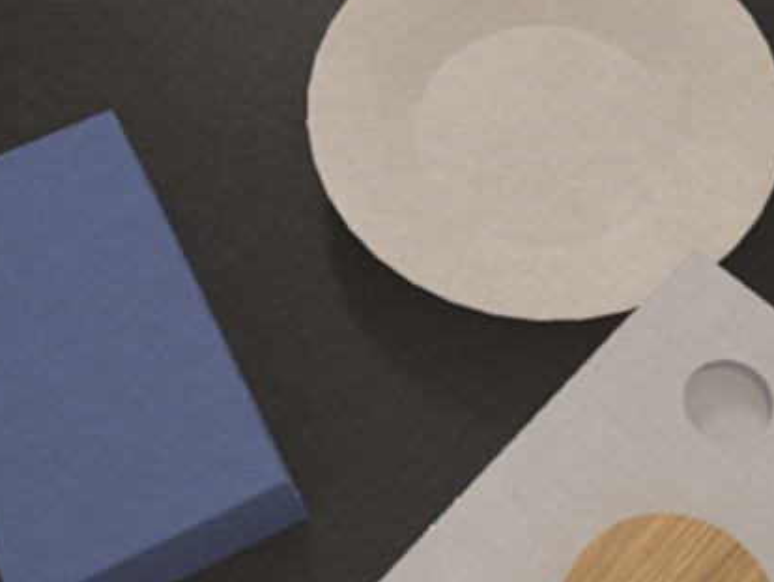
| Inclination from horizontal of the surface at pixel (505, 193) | 0 deg |
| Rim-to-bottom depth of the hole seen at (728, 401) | 0.6 cm |
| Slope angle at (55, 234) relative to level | 0 deg |
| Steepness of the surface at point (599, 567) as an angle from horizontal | 0 deg |
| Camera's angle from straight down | 26 deg |
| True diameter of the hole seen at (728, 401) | 2.4 cm |
